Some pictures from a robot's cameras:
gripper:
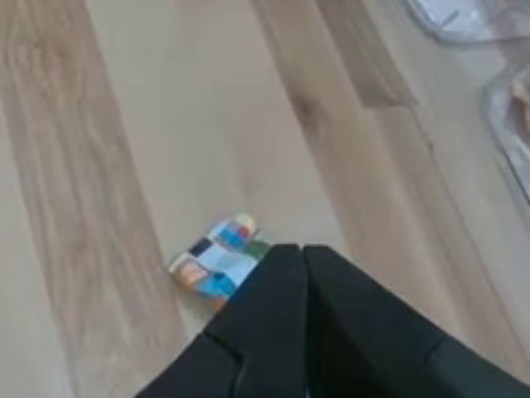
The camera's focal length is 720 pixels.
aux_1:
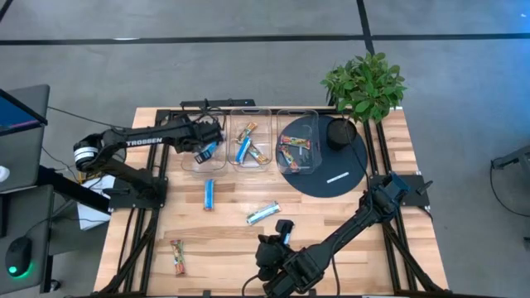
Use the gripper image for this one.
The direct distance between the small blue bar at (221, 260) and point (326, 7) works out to 17.3 centimeters.
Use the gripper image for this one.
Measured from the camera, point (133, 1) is 31.9 centimeters away.
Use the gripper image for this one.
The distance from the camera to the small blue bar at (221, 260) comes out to 27.7 centimeters.
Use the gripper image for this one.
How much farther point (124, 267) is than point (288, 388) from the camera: 19.8 centimeters.
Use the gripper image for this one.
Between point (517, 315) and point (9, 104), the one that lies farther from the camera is point (517, 315).
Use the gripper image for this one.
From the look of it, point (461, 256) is 35.1 centimeters from the camera.
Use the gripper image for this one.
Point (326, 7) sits 38.3 centimeters from the camera.
